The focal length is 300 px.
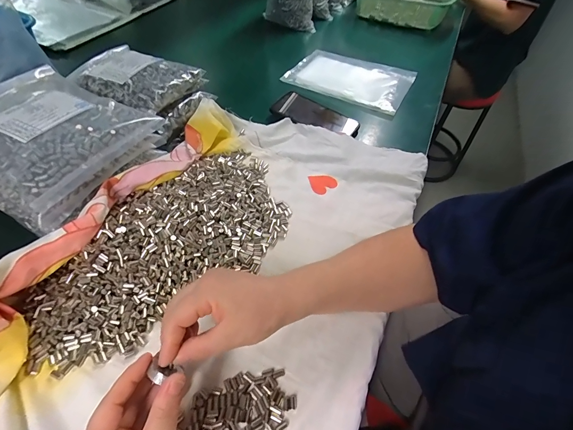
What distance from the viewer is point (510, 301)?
0.23m

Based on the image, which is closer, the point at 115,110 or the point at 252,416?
the point at 252,416

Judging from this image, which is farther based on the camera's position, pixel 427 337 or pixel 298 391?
pixel 427 337

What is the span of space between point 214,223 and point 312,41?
737mm

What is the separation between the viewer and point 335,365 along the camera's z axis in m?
0.31

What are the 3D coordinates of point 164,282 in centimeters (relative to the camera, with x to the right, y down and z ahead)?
(-13.8, 7.7, 34.3)

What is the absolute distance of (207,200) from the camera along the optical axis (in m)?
0.41

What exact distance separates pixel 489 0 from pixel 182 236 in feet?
3.50

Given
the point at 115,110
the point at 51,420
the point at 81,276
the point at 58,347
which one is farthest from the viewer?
the point at 115,110

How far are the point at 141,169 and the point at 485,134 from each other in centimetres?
154.5

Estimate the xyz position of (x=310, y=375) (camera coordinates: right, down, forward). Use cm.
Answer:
(2.5, 16.3, 30.6)

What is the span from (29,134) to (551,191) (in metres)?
0.50

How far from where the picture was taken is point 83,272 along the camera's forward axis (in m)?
0.34

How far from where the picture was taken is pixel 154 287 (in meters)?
0.34

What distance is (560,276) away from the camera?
0.649ft

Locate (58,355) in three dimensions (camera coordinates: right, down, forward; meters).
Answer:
(-0.227, 0.139, 0.300)

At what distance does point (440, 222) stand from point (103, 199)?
1.271ft

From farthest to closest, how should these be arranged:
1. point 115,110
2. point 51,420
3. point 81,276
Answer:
point 115,110
point 81,276
point 51,420

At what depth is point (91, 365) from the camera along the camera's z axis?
0.30 meters

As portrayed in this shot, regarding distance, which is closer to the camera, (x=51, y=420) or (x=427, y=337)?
(x=51, y=420)

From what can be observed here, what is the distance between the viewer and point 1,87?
405 mm

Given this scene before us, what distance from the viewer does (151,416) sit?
0.22m

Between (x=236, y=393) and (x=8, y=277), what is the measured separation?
25.7 centimetres
